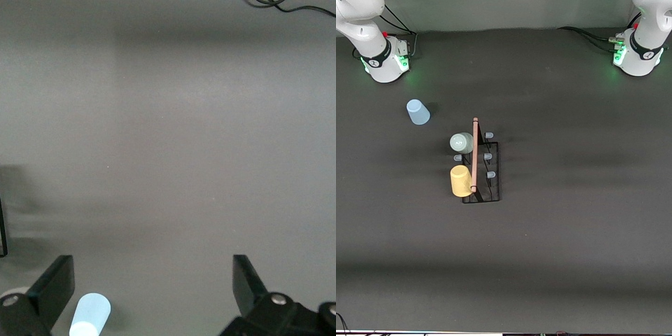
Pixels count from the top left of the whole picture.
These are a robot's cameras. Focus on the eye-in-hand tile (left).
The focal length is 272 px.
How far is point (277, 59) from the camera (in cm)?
53.4
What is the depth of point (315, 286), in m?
0.615
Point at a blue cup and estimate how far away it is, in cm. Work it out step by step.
Pixel: (90, 314)
Endpoints: (74, 311), (106, 321)
Apparent size = √((106 − 74)² + (321 − 311)²) = 34 px
True size ≈ 7.0 cm
Depth = focal length × true size ÷ apparent size = 272 × 7.0 ÷ 34 = 56.0 cm
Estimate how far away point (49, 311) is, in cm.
12.3
